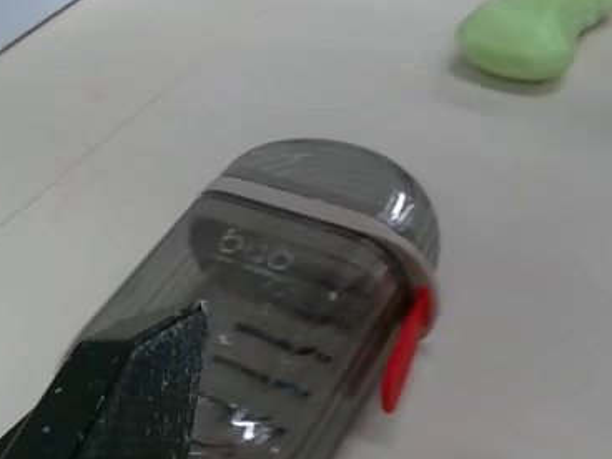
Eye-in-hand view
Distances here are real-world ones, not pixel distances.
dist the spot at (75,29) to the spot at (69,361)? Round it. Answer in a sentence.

Measured in 3D, the distance from the spot at (75,29) to the spot at (69,361) is 34 cm.

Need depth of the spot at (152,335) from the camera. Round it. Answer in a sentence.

The estimated depth of the spot at (152,335) from the camera is 8 cm.

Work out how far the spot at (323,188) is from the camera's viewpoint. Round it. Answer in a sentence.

The depth of the spot at (323,188) is 18 cm.

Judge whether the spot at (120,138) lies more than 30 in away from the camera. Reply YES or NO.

NO

